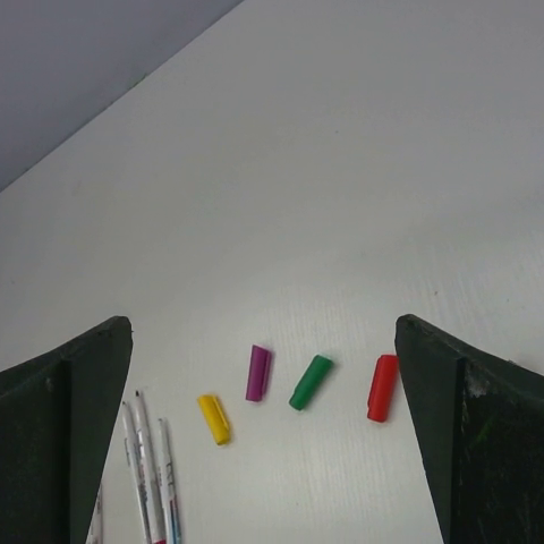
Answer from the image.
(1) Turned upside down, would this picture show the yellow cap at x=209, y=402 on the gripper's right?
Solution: Yes.
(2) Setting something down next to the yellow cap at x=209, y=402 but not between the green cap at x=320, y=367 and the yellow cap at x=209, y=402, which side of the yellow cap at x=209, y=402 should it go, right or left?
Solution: Left.
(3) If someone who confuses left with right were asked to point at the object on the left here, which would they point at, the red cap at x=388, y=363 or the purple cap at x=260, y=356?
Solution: The red cap.
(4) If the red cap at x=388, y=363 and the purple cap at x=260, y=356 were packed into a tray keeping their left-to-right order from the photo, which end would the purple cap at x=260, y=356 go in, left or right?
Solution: Left.
